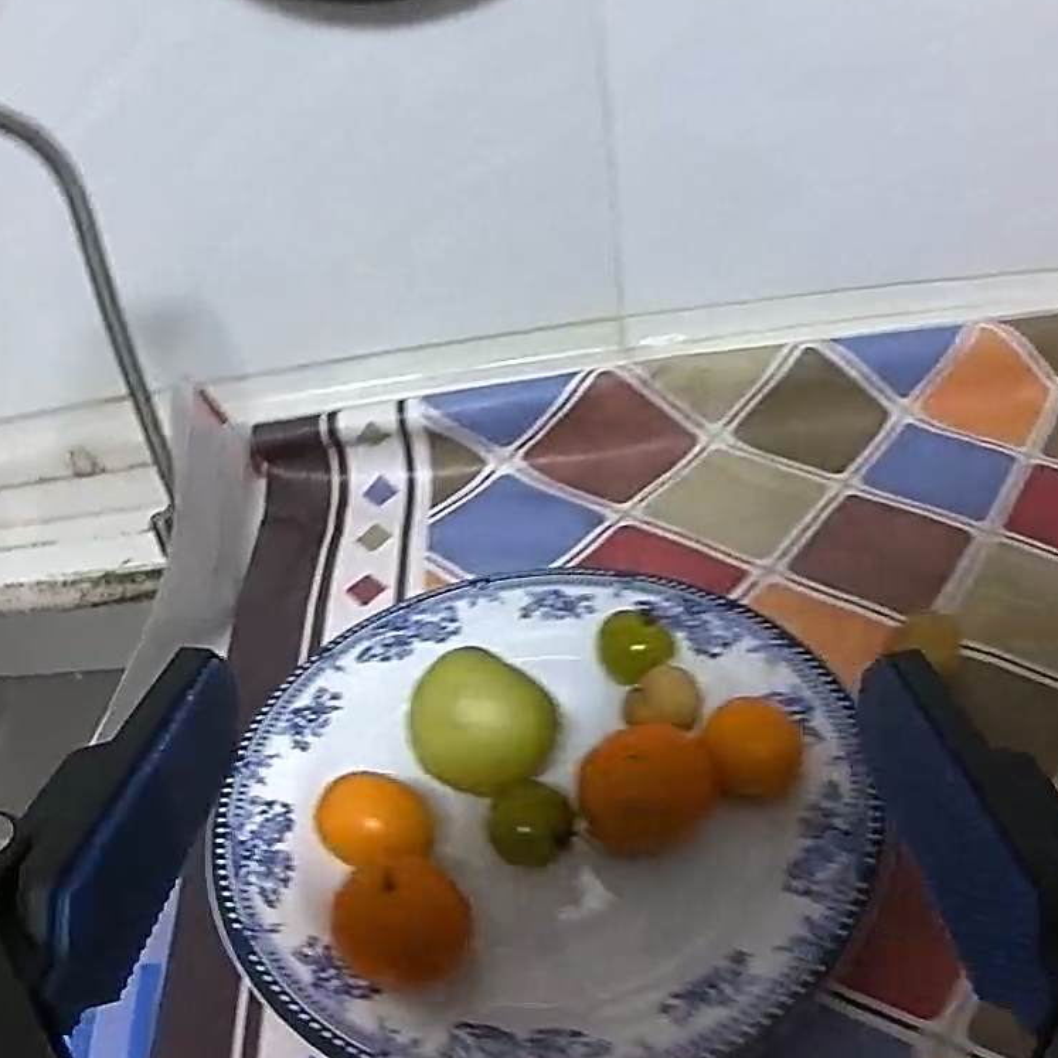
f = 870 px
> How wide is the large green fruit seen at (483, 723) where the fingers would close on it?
about 5 cm
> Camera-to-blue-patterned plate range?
about 21 cm
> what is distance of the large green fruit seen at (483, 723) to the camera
about 26 cm
